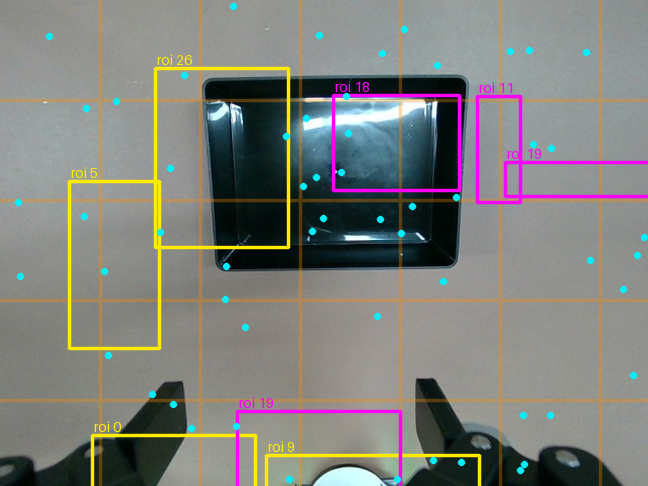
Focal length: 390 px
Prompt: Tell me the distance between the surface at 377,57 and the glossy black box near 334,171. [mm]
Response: 171 mm

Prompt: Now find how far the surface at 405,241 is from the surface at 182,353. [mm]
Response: 417 mm

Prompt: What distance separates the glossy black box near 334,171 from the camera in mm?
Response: 592 mm

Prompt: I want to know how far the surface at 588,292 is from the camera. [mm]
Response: 626 mm

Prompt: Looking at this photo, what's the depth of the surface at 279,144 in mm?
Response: 584 mm

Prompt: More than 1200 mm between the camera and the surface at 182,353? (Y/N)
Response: N

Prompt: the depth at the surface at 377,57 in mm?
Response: 554 mm

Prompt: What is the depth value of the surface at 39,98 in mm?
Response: 573 mm

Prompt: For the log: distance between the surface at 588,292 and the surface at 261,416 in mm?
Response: 587 mm

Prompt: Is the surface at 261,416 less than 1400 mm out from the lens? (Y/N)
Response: Y

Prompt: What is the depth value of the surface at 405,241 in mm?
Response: 613 mm

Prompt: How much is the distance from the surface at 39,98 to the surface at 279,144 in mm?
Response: 359 mm

